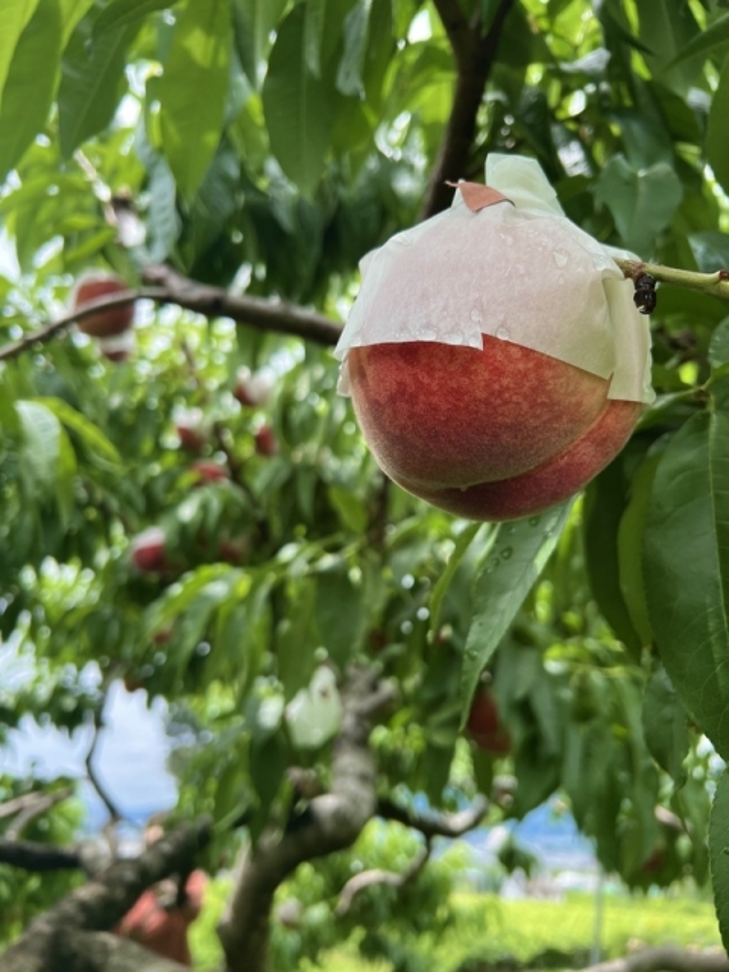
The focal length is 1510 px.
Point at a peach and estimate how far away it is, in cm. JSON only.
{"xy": [485, 422], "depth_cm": 40.3}
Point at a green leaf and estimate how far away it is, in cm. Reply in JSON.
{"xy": [506, 588], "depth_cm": 47.0}
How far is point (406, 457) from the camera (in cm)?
41.4
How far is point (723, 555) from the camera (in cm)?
41.9
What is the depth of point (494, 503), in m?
0.43
